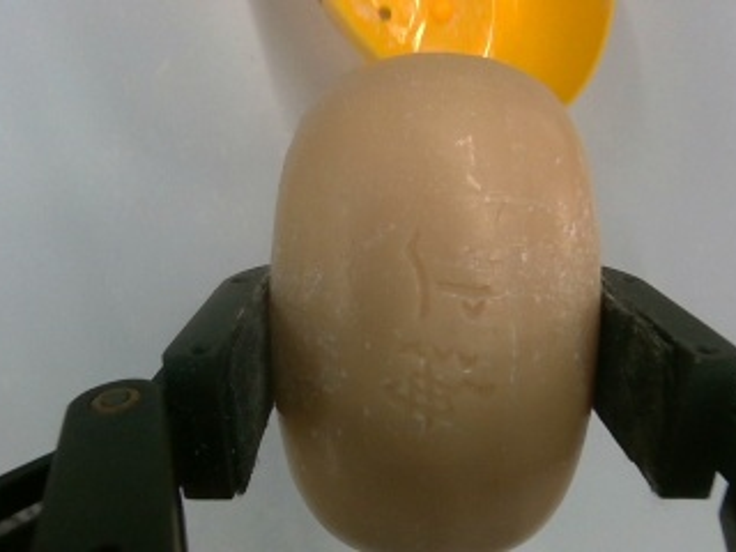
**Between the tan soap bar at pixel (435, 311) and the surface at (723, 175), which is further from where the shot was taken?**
The surface at (723, 175)

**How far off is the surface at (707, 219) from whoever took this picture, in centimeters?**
17.4cm

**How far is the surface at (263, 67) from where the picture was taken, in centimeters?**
16.9cm

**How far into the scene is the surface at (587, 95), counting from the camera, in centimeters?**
17.2cm

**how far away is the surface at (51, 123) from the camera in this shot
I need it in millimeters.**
168mm

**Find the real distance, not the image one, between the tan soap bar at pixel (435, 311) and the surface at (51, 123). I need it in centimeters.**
15.9cm

